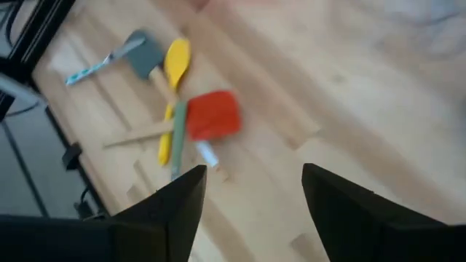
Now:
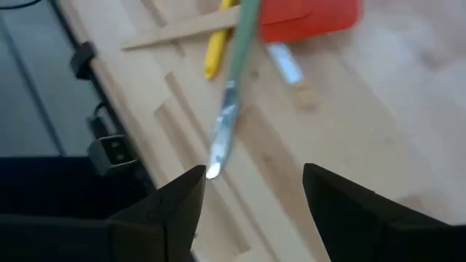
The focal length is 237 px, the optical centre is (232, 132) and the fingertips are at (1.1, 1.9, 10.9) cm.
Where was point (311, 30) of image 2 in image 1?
[218, 132]
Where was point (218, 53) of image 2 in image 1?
[167, 147]
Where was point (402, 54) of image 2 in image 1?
[276, 141]
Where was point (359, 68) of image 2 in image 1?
[254, 152]
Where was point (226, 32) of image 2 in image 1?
[170, 134]
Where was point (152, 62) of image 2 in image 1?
[124, 155]
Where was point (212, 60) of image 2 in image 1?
[164, 152]
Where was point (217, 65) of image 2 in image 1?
[167, 155]
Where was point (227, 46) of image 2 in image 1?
[172, 142]
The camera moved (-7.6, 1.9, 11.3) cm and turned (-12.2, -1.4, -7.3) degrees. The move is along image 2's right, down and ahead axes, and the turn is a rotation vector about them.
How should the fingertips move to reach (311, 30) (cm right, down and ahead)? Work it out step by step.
Match in image 1: (218, 132)
Lens distortion: small
Without the rotation = (218, 132) rotated by (12.2, 1.4, 7.3) degrees = (227, 79)
Disparity in x = 227 - 311 = -84 px
Pixels from centre = 227 - 232 = -5 px
Depth = (focal length · move right - pixels from centre · move ahead) / disparity = (237 · (-7.6) - (-5) · 11.3) / (-84) = (-1801.2 - (-56.5)) / (-84) = -1744.7 / (-84) = 20.8 cm
Right of the camera = (x - centre x) · depth / focal length = (311 - 232) · 20.8 / 237 = 6.9 cm
Down from the camera = (y - centre y) · depth / focal length = (30 - 132) · 20.8 / 237 = -9.0 cm
Offset = (right, down, depth) - fingertips = (6.9, -9.0, 20.8) - (1.1, 1.9, 10.9) = (5.8, -10.9, 9.9) cm
If I closed now, would that point be between the fingertips? no
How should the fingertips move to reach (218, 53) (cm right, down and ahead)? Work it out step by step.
Match in image 1: (167, 147)
Lens distortion: small
Without the rotation = (167, 147) rotated by (12.2, 1.4, 7.3) degrees = (174, 88)
Disparity in x = 174 - 218 = -44 px
Pixels from centre = 174 - 232 = -58 px
Depth = (focal length · move right - pixels from centre · move ahead) / disparity = (237 · (-7.6) - (-58) · 11.3) / (-44) = (-1801.2 - (-655.4)) / (-44) = -1145.8 / (-44) = 26.0 cm
Right of the camera = (x - centre x) · depth / focal length = (218 - 232) · 26.0 / 237 = -1.5 cm
Down from the camera = (y - centre y) · depth / focal length = (53 - 132) · 26.0 / 237 = -8.7 cm
Offset = (right, down, depth) - fingertips = (-1.5, -8.7, 26.0) - (1.1, 1.9, 10.9) = (-2.6, -10.6, 15.1) cm
If I closed now, would that point be between the fingertips? no
